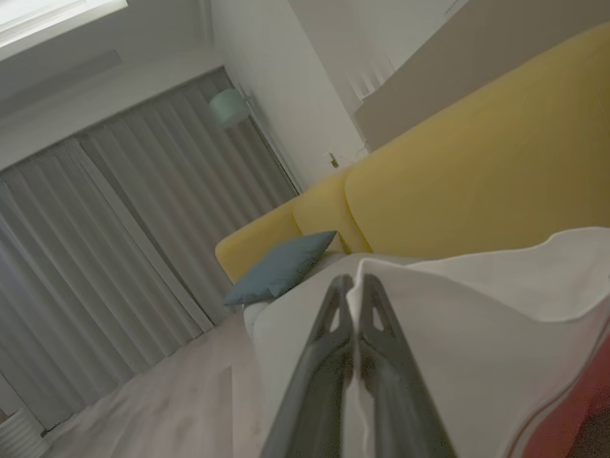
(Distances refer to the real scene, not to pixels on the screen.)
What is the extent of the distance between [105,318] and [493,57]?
11.678 ft

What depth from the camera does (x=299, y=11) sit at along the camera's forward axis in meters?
1.724

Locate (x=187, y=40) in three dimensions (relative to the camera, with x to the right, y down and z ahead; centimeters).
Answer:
(-103.4, -167.4, 339.6)

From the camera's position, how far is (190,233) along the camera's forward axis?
11.456ft

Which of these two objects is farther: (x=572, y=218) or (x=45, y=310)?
(x=45, y=310)

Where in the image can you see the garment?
(526, 327)

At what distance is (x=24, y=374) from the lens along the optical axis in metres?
3.193

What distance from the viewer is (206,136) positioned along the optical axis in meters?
3.549

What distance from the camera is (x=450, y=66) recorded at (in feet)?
3.431

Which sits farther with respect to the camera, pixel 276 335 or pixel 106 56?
pixel 106 56

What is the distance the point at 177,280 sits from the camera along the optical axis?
342.7 cm

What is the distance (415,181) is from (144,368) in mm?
3328

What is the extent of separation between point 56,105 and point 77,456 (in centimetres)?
277.9

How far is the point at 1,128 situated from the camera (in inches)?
126.99

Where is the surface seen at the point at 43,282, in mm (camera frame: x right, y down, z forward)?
(-2238, 471, 3259)

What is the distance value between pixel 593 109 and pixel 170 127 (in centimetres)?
354.5

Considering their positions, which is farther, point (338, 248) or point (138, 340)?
point (138, 340)

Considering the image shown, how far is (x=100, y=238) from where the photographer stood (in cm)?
334.8
